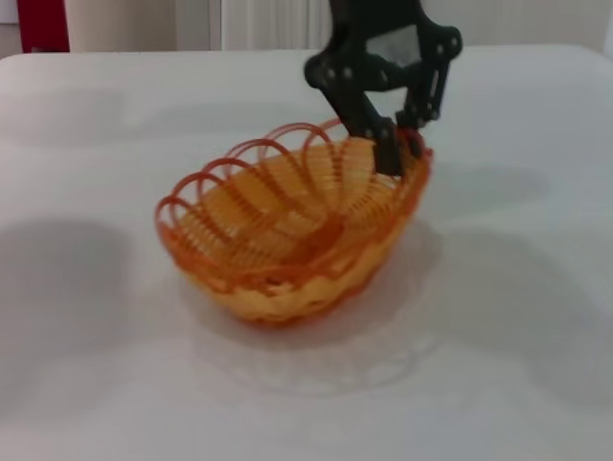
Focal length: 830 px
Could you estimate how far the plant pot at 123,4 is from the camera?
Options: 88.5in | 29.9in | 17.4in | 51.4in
88.5in
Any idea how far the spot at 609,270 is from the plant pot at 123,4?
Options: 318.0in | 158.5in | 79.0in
79.0in
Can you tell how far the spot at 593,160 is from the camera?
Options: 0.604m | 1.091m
0.604m
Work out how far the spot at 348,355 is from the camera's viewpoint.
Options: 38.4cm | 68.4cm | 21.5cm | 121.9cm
38.4cm
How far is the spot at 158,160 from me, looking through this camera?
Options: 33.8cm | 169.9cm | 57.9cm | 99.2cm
57.9cm
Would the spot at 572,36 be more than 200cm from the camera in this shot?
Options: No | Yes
No
